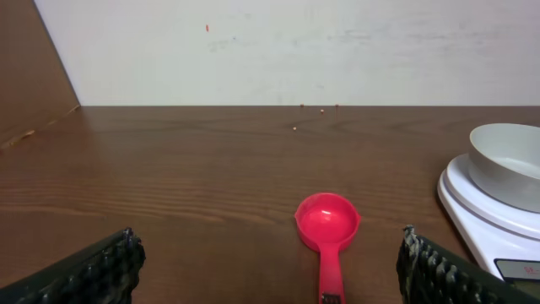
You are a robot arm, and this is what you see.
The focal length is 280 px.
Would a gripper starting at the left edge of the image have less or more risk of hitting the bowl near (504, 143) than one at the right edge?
less
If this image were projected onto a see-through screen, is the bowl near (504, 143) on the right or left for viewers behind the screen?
left
